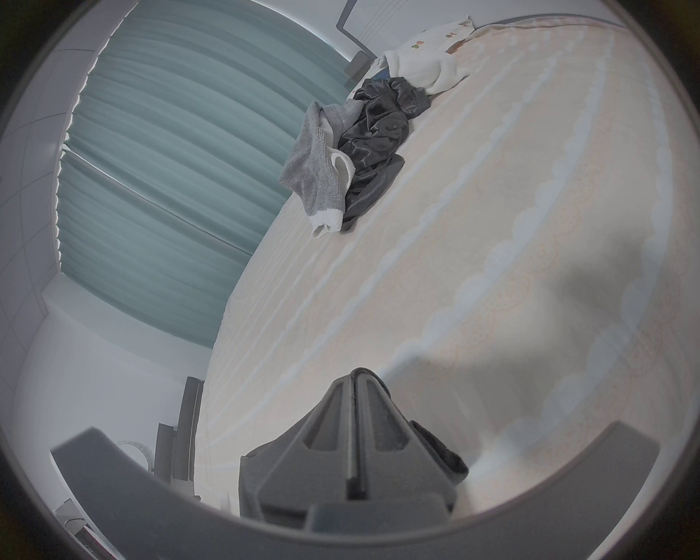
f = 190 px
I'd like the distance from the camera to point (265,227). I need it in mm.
Roughly 1481 millimeters.

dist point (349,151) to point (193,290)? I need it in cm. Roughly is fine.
roughly 210 centimeters

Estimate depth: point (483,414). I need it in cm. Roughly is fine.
That's 7 centimeters.

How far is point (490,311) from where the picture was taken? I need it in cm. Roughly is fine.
It's roughly 9 centimeters from the lens.

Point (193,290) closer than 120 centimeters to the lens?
Nope.

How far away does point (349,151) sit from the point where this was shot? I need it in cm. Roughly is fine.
About 25 centimeters.

